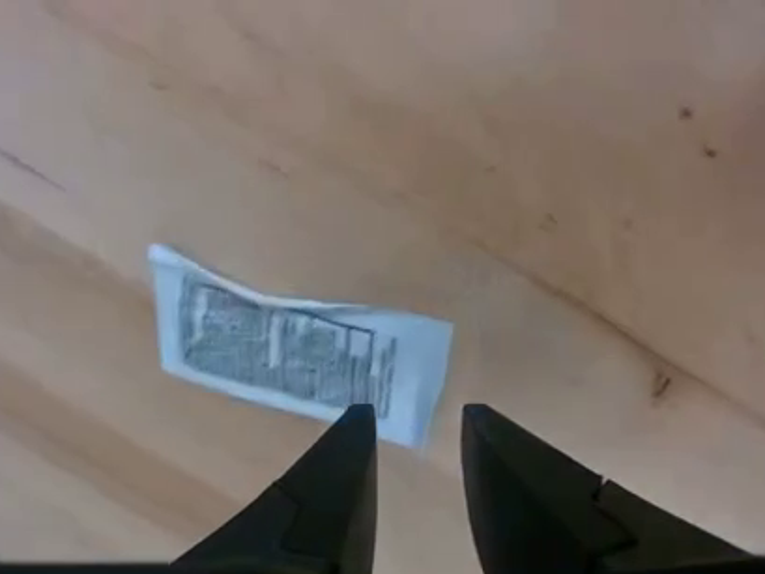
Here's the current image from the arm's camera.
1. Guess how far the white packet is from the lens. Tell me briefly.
About 12.3 cm from the camera.
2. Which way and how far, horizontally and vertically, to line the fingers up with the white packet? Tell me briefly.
It needs 2.4 cm to the left and 0.9 cm up.
